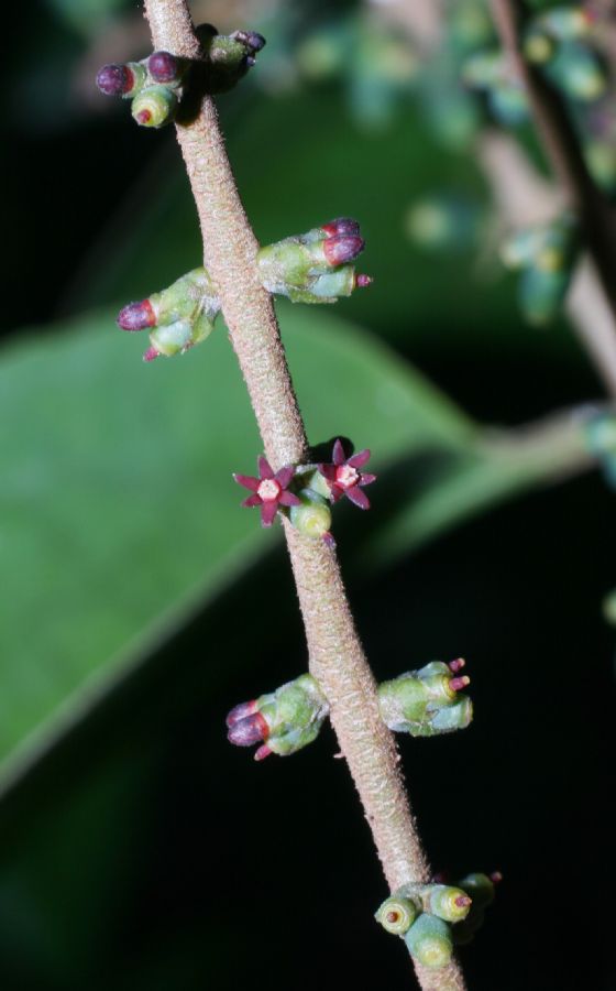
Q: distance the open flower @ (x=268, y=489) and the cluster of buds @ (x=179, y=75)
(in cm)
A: 2.8 cm
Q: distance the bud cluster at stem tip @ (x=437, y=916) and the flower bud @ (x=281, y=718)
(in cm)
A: 1.8 cm
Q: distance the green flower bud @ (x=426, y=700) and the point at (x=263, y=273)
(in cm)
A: 3.3 cm
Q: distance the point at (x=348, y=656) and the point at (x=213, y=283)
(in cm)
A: 2.7 cm
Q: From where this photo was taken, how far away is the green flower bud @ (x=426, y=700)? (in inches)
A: 6.4 in
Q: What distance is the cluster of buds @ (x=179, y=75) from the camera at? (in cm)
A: 15.1 cm
